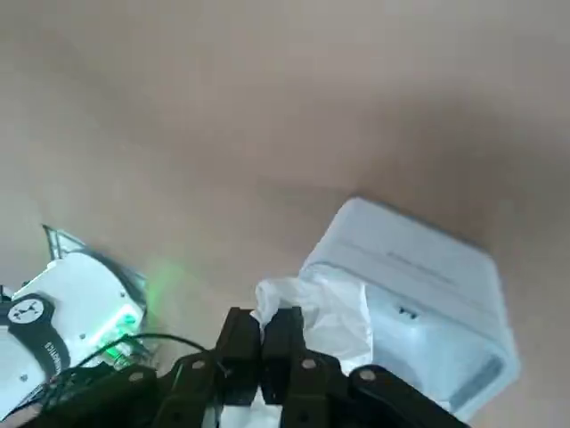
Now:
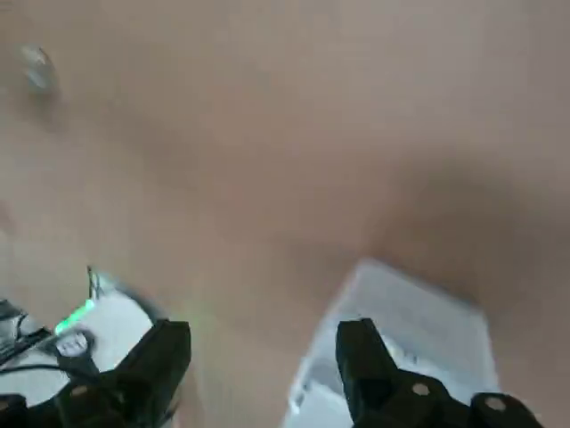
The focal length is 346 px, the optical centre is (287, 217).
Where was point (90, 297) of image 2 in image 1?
[52, 259]
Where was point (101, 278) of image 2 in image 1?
[62, 238]
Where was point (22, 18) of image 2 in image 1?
out of view
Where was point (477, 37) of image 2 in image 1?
out of view
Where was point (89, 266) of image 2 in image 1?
[44, 224]
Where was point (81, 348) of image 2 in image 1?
[35, 313]
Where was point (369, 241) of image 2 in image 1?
[355, 173]
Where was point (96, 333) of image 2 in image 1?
[53, 297]
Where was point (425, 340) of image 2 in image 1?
[425, 289]
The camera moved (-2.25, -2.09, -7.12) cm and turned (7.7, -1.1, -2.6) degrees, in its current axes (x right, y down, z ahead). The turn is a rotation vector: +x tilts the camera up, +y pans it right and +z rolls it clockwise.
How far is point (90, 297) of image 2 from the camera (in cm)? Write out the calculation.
Same point in image 1: (52, 259)
Lens distortion: small
Without the rotation = (52, 259) rotated by (-7.7, 1.1, 2.6) degrees = (53, 296)
Parallax in x = 53 − 90 = -37 px
Pixels from centre = 53 − 287 = -234 px
Depth = (focal length × move right − pixels from centre × move ahead) ÷ parallax = (346 × (-2.25) − (-234) × (-7.12)) ÷ (-37) = (-778.5 − 1666.08) ÷ (-37) = -2444.58 ÷ (-37) = 66.1 cm
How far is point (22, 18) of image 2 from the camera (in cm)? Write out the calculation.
Same point in image 1: out of view, so can't triangulate
Depth ≈ 48.7 cm
